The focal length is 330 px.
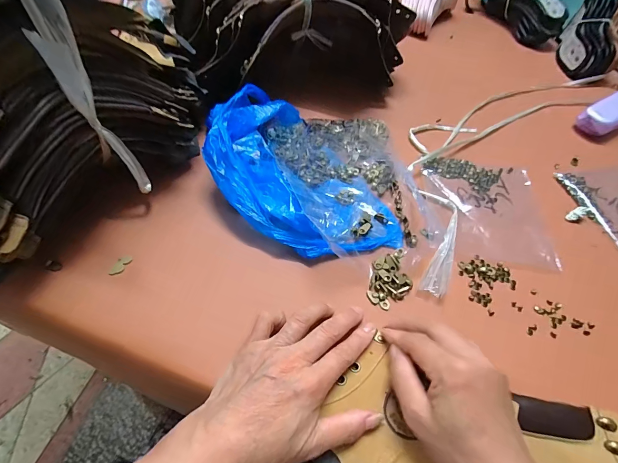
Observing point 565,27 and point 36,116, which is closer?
point 36,116

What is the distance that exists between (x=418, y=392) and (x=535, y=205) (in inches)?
11.78

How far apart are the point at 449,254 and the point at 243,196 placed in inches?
8.79

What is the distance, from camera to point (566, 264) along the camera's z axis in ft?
1.155

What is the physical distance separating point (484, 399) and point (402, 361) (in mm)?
60

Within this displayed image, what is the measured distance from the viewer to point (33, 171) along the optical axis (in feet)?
0.876

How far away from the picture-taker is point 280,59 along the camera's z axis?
1.607 feet

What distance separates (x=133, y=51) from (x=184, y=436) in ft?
1.119

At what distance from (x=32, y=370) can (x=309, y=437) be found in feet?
3.910

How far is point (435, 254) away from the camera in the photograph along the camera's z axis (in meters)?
0.348

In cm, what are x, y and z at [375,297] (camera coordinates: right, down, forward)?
(6.4, 6.3, 31.6)

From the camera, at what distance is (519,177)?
1.406 ft

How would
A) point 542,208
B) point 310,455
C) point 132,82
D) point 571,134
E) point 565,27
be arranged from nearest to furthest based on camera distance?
point 310,455 < point 132,82 < point 542,208 < point 571,134 < point 565,27

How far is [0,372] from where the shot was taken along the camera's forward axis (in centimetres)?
99.6

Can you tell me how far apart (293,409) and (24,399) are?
1168 mm

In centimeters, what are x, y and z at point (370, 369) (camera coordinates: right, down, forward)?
(5.2, 11.6, 27.7)

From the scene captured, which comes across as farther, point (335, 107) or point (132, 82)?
point (335, 107)

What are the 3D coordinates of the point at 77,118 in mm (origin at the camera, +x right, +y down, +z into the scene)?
(-201, -98, 285)

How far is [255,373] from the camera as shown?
24.3 centimetres

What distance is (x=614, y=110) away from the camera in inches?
18.71

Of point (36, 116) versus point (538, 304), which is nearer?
point (36, 116)

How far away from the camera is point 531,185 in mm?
422

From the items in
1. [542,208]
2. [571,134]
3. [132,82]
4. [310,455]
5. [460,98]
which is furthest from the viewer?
[460,98]
